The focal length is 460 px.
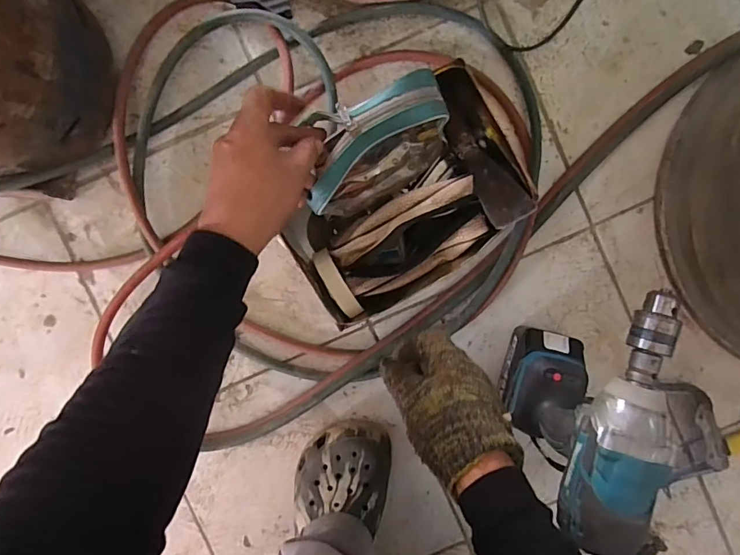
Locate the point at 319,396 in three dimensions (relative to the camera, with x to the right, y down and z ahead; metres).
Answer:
(-0.058, 0.142, 0.551)

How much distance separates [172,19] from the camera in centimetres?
57.8

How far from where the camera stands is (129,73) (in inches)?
22.41

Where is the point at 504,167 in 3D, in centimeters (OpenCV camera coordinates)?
(14.5, -11.8, 48.6)

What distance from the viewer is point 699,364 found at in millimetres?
565

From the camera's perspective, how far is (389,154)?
0.500m

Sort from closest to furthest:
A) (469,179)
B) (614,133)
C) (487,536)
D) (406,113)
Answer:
(487,536) → (406,113) → (469,179) → (614,133)

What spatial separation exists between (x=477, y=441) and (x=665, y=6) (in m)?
0.589

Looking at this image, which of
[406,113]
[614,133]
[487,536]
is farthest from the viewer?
[614,133]

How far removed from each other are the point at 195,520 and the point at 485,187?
1.764 ft

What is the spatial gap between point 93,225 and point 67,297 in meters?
0.093

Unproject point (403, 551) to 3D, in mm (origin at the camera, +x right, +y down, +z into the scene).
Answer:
(44, 349, 585)

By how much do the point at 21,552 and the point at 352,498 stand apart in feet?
1.120

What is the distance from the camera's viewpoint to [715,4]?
559mm

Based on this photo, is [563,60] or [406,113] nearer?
[406,113]

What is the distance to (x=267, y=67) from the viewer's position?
1.868 ft

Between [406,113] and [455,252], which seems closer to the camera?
[406,113]

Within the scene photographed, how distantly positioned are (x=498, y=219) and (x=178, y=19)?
18.26 inches

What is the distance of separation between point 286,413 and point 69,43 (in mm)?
461

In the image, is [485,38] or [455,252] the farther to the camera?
[485,38]

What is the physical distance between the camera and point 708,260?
515 millimetres

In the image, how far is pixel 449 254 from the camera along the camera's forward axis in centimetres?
51.0

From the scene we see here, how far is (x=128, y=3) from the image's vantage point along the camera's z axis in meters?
0.583
